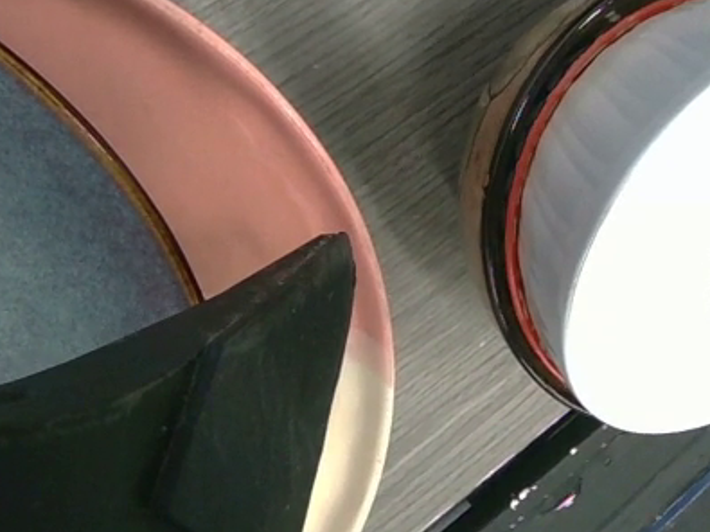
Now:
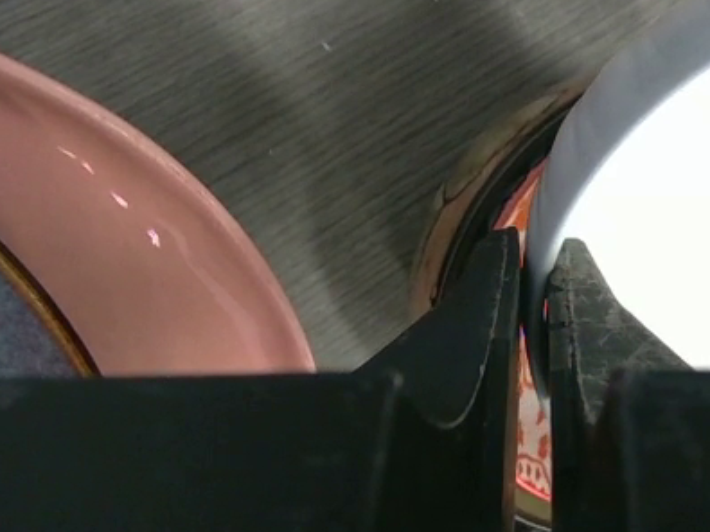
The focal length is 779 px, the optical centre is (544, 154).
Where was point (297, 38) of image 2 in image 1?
out of view
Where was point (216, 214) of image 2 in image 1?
[276, 103]
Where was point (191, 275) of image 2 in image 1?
[254, 166]
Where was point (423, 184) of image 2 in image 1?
[463, 98]
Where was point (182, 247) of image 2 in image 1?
[245, 137]
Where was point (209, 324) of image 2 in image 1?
[273, 214]
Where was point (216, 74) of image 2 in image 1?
out of view
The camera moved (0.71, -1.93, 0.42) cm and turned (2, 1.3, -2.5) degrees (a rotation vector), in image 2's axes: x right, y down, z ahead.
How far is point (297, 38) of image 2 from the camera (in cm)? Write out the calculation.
Same point in image 1: out of view, so can't triangulate
Depth by eye ~ 21.1 cm
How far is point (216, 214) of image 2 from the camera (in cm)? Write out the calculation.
Same point in image 1: (276, 103)
Lens distortion: small
Without the rotation = (276, 103) rotated by (-2, -1.3, 2.5) degrees = (259, 118)
Shift in y = 118 - 214 = -96 px
Pixels from centre = 118 - 154 = -36 px
Depth = (focal length * move down - pixels from centre * move ahead) / shift = (779 * (-1.93) - (-36) * 0.42) / (-96) = (-1503.47 - (-15.12)) / (-96) = -1488.35 / (-96) = 15.5 cm
